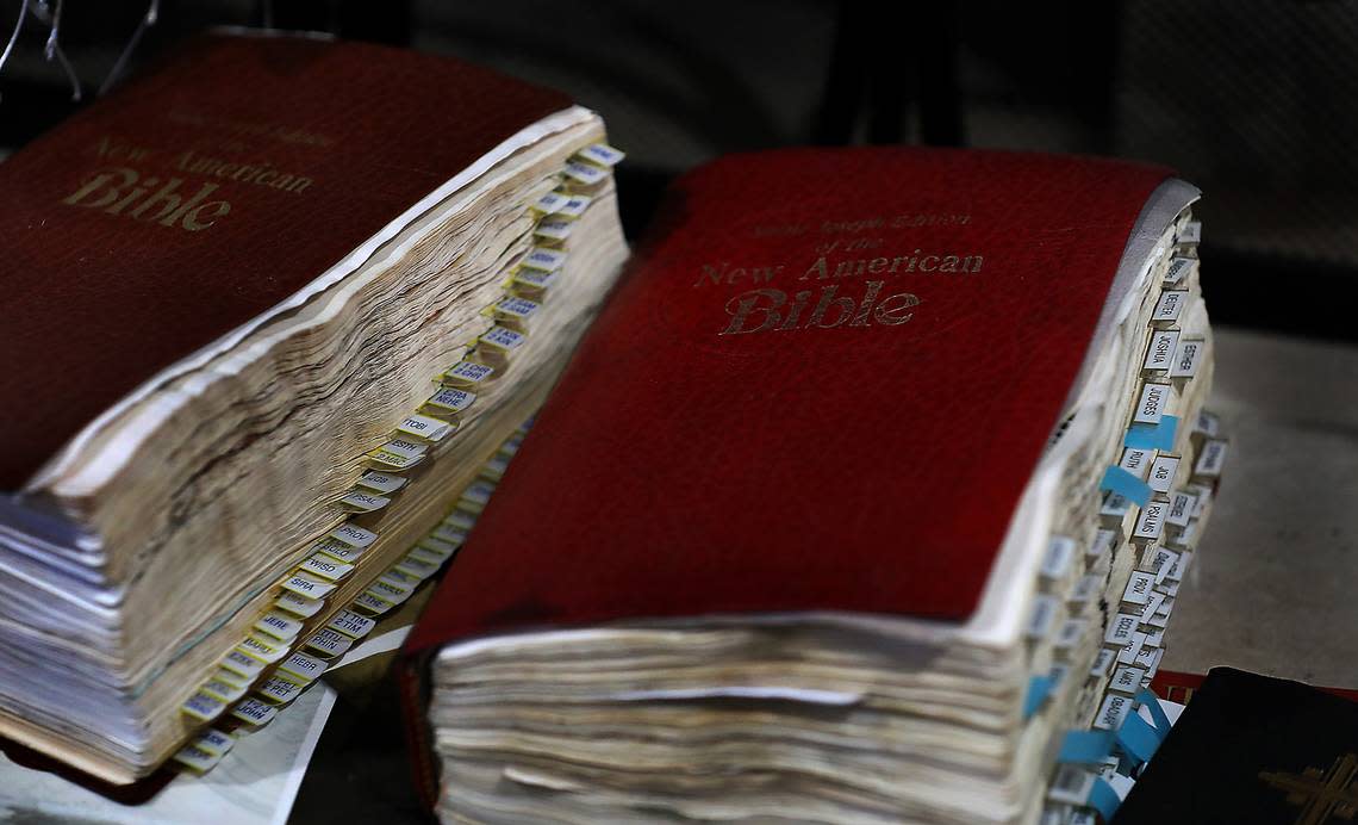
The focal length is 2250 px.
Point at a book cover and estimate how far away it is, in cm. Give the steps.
Position in the image: (805, 394)
Opposite edges: (415, 649), (1164, 171)
Span in the image = sqrt((1164 - 415)^2 + (649 - 171)^2) = 889 px
Real span: about 23.5 cm
Distance = focal length * real span / span in the image = 2250 * 23.5 / 889 = 59.5 cm
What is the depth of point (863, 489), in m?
0.550
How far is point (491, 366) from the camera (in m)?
0.664
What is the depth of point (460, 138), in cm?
65.2
